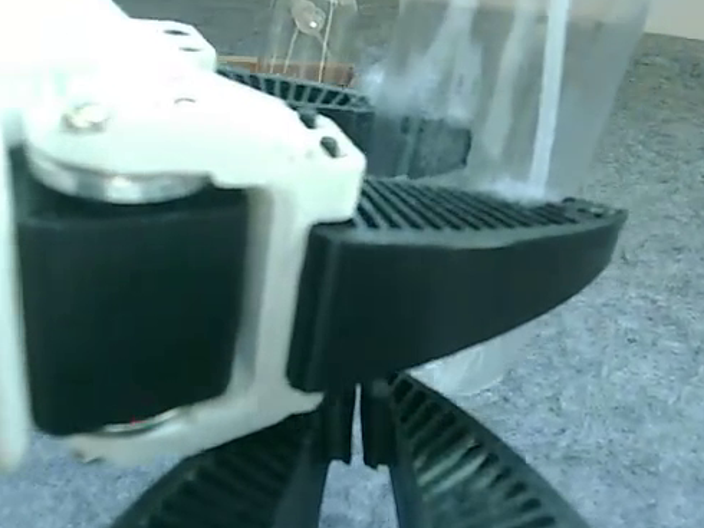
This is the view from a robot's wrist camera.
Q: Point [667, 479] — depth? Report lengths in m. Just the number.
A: 0.196
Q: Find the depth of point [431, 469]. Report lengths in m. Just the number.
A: 0.094
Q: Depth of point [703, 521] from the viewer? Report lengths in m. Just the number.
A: 0.186
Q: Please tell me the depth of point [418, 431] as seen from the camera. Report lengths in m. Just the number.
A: 0.103
